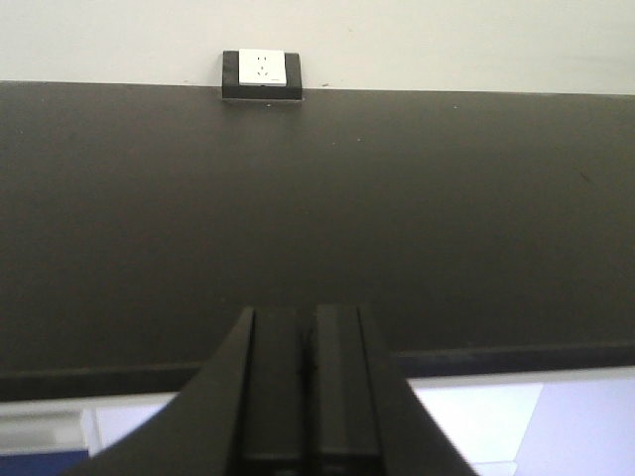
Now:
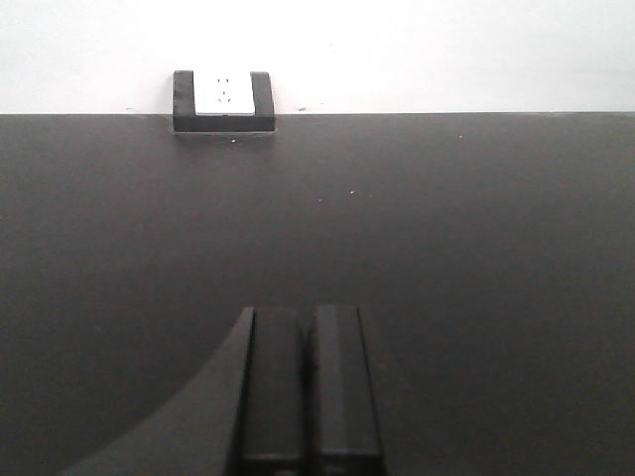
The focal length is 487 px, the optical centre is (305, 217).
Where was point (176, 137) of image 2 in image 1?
[223, 102]
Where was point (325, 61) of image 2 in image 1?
[345, 45]
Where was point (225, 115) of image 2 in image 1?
[263, 85]
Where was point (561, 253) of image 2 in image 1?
[509, 180]
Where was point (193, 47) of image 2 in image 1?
[239, 31]
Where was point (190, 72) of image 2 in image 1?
[236, 52]
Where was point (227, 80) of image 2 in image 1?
[265, 58]
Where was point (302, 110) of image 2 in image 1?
[325, 86]
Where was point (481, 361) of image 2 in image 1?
[430, 227]
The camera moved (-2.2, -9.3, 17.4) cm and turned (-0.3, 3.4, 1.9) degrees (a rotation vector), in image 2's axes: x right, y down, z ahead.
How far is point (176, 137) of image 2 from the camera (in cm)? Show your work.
Same point in image 1: (223, 102)
Lens distortion: small
Without the rotation = (223, 102) rotated by (0.3, -3.4, -1.9) degrees = (189, 101)
Parallax in y = 101 − 137 = -36 px
Pixels from centre = 101 − 217 = -116 px
Depth = (focal length × move down − pixels from centre × move ahead) / parallax = (487 × (-9.3) − (-116) × 17.4) / (-36) = (-4529.1 − (-2018.4)) / (-36) = -2510.7 / (-36) = 69.7 cm
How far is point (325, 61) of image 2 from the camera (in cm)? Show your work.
Same point in image 1: (345, 45)
Lens distortion: small
Without the rotation = (345, 45) rotated by (0.3, -3.4, -1.9) degrees = (310, 42)
Parallax in y = 42 − 61 = -19 px
Pixels from centre = 42 − 217 = -175 px
Depth = (focal length × move down − pixels from centre × move ahead) / parallax = (487 × (-9.3) − (-175) × 17.4) / (-19) = (-4529.1 − (-3045)) / (-19) = -1484.1 / (-19) = 78.1 cm
